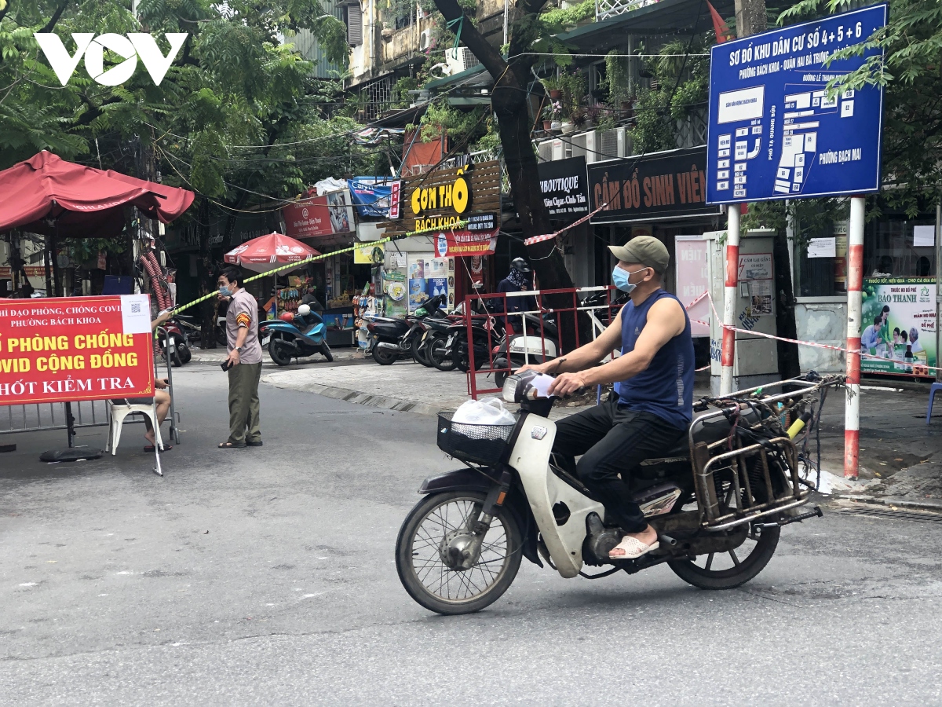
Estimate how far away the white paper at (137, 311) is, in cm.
970.3
